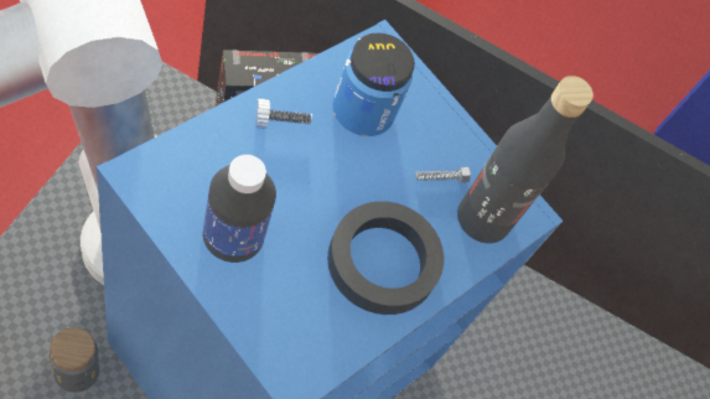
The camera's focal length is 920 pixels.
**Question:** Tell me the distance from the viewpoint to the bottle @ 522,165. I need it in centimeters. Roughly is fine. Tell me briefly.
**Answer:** Roughly 82 centimetres.

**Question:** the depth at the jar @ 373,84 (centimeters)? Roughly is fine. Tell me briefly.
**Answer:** Maybe 90 centimetres.

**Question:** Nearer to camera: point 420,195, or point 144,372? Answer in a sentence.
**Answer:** Point 420,195 is nearer.

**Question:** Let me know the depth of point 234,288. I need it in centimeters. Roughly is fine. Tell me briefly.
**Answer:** 86 centimetres or so.

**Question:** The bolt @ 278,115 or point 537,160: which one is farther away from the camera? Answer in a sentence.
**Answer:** The bolt @ 278,115, it's more distant.

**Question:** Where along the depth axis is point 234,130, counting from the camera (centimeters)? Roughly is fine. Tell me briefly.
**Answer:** About 95 centimetres from the camera.

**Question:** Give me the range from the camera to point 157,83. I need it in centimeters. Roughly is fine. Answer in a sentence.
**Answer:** Point 157,83 sits about 154 centimetres away.

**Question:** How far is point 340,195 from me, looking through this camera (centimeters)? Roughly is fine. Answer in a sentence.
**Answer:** It's about 94 centimetres away.

